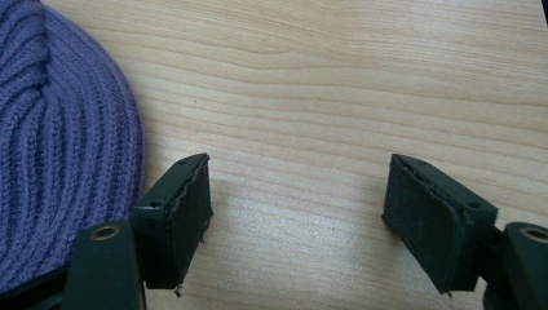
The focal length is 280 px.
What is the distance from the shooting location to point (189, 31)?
14.5 cm

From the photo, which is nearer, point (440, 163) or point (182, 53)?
point (440, 163)

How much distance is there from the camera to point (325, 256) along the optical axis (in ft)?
0.327

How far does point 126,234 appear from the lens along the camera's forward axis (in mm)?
60

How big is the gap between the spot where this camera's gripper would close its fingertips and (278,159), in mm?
9

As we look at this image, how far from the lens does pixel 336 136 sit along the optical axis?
0.119 metres

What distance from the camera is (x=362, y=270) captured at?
9.8cm

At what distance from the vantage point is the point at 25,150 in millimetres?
109

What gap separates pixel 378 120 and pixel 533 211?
6.6 cm

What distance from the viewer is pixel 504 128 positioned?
120 millimetres

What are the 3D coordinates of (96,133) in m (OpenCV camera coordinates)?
(-0.073, -0.009, 0.115)

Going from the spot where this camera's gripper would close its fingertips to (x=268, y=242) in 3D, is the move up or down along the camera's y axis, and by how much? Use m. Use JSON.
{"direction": "down", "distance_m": 0.025}

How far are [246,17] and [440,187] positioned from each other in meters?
0.127

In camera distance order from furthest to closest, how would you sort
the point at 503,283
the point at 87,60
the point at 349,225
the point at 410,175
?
the point at 87,60 → the point at 349,225 → the point at 410,175 → the point at 503,283

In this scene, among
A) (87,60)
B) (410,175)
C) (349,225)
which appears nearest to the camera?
(410,175)

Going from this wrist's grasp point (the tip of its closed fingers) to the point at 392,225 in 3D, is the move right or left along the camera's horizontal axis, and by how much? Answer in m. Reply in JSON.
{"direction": "right", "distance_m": 0.035}

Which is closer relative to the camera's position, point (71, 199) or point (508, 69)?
point (71, 199)

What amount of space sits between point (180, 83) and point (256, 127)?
0.143 feet

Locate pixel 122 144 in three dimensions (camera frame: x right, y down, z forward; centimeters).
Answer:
(-6.1, -0.4, 11.4)

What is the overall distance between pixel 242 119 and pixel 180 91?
3.3 cm

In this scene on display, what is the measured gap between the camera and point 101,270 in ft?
0.168

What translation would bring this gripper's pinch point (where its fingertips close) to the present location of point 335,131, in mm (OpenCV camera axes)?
(18, -17, 8)

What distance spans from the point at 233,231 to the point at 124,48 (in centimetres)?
10.8

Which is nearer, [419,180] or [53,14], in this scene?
[419,180]

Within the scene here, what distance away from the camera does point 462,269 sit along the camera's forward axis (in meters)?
0.064

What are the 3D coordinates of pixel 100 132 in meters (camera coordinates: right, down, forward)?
(-0.071, -0.009, 0.115)

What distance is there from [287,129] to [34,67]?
0.392ft
